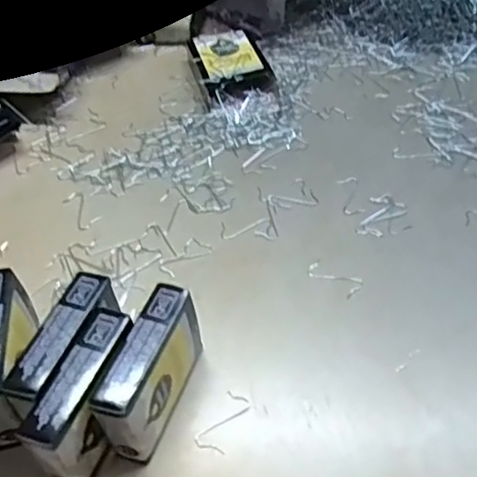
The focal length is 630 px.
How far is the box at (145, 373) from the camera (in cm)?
32.2
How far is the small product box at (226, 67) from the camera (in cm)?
52.6
